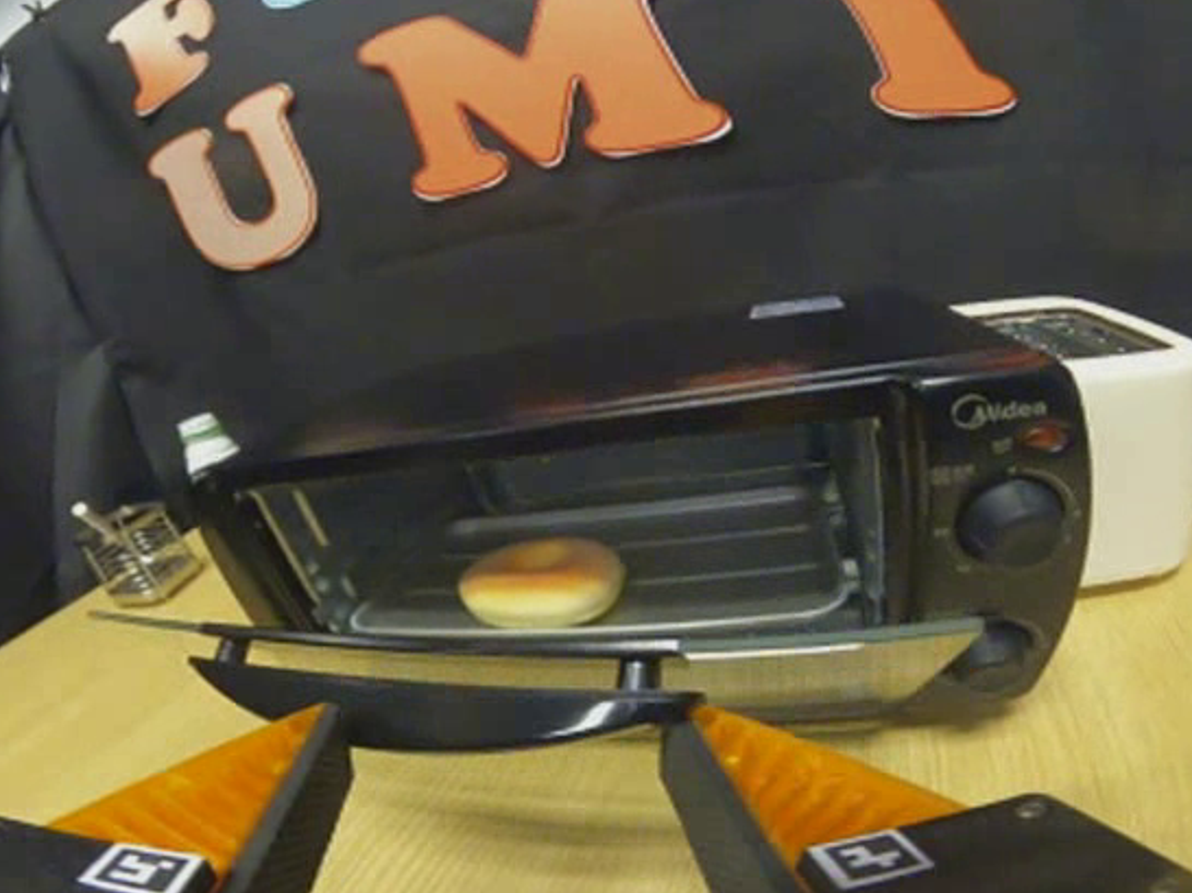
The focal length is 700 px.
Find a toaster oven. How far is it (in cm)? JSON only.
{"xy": [677, 507], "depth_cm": 40.5}
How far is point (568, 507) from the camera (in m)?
0.448
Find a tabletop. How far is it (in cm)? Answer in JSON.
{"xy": [1049, 747], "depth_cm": 20.0}
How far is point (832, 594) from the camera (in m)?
0.255
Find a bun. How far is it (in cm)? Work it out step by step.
Location: (542, 581)
Endpoints: (457, 584), (623, 584)
Size in pixels = 623 − 457 = 166 px
Physical size ≈ 7.7 cm
Depth = focal length × physical size / size in pixels = 700 × 7.7 / 166 = 32.5 cm
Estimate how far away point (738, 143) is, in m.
0.671
